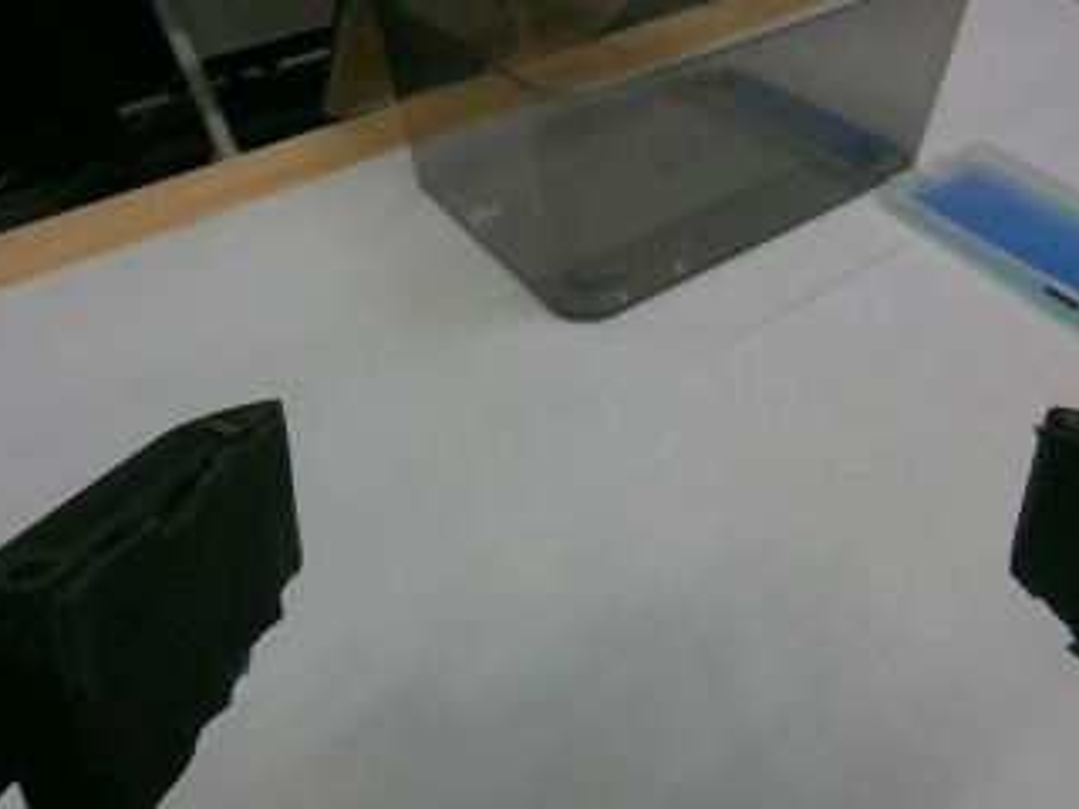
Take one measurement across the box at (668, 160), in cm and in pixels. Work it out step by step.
Real size ≈ 24.6 cm
Edges: (416, 160), (912, 160)
Size in pixels = 912 - 416 = 496 px
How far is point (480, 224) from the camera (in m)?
0.33
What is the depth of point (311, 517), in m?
0.25
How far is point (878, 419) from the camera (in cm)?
26.5
